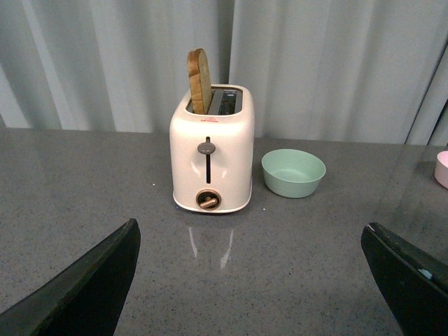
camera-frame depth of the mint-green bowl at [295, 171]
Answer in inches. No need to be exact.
22 in
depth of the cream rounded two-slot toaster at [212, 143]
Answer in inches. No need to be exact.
15 in
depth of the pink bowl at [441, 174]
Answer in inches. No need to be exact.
22 in
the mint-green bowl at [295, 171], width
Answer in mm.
111 mm
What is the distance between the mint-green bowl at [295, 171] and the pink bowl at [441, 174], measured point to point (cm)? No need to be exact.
30 cm
